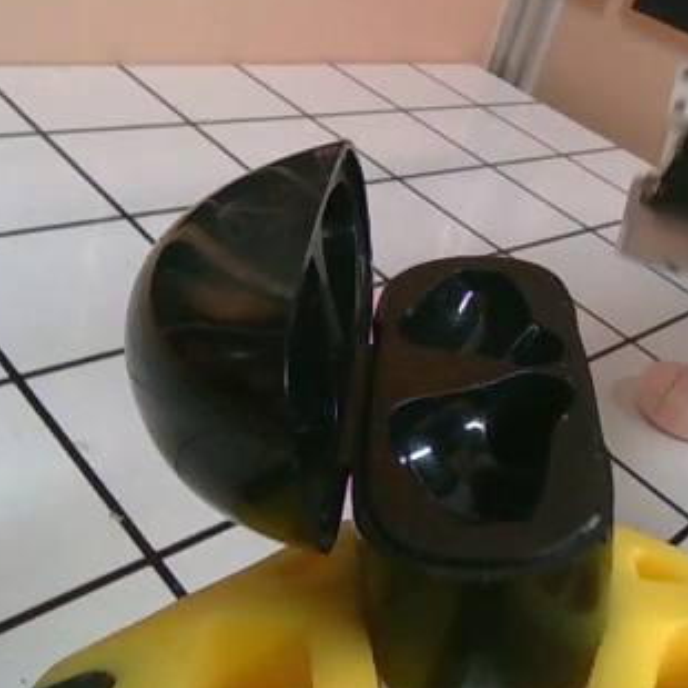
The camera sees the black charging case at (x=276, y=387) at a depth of 6cm.
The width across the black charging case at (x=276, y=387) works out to 5cm.
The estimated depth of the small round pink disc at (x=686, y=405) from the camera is 42cm.
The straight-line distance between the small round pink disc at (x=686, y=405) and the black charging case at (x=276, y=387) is 39cm.
